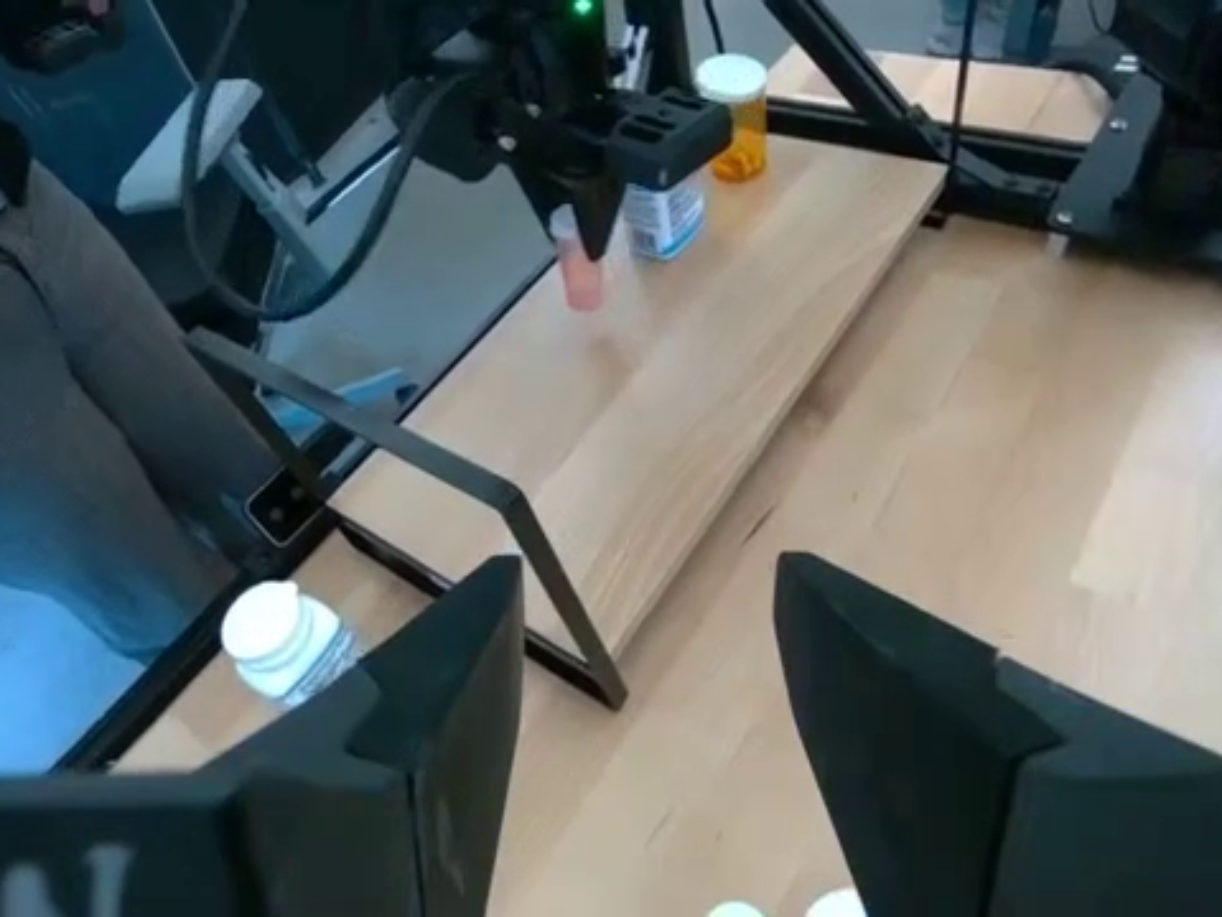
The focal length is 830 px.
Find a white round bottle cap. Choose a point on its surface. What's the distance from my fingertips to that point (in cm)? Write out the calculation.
Where the fingertips would meet: at (665, 593), depth ≈ 10.9 cm
White round bottle cap: at (731, 77), depth ≈ 53.5 cm
Forward = object depth - fingertip depth = 53.5 - 10.9 = 42.6 cm
Right of the fingertips ≈ 8.5 cm
Down from the fingertips ≈ -26.4 cm
Distance = √(forward² + right² + down²) = √(42.6² + 8.5² + (-26.4)²) = 50.8 cm
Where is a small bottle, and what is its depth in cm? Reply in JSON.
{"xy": [291, 645], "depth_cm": 38.4}
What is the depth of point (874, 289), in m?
0.546
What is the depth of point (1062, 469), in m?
0.433
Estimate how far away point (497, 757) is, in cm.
8.5
